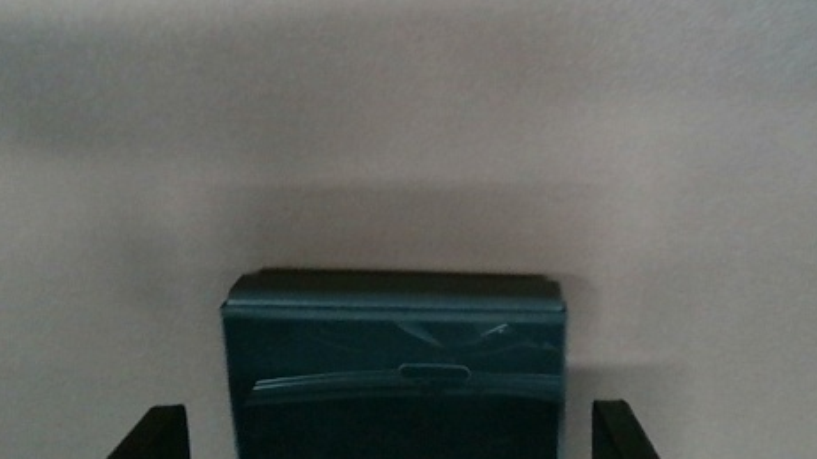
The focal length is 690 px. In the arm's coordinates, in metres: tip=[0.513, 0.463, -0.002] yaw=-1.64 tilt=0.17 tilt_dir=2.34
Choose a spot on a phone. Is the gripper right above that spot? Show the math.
Phone: at (396, 429)
Where the gripper would land: (391, 415)
Gap right in the picture ≈ 0.005 m
Gap up in the picture ≈ 0.014 m, after correcting for the viewing angle (in raw pixels, the point is below the landing spot)
Picture right, in the arm's axes = (cos(yaw), sin(yaw)) = (cos(-1.64), sin(-1.64)) = (-0.069, -0.998)
Picture up, in the arm's axes = (-sin(yaw), cos(yaw)) = (0.998, -0.069)
Move = gap right × picture right + gap up × picture up = 0.005 × (-0.069, -0.998) + 0.014 × (0.998, -0.069) = (0.014, -0.006) m
Target = tip + move = (0.513, 0.463) + (0.014, -0.006) = (0.527, 0.457) m
Length of the move = √(0.014² + (-0.006)²) = 0.015 m
Lined up (within 0.02 m)? 0.015 < 0.02, so yes
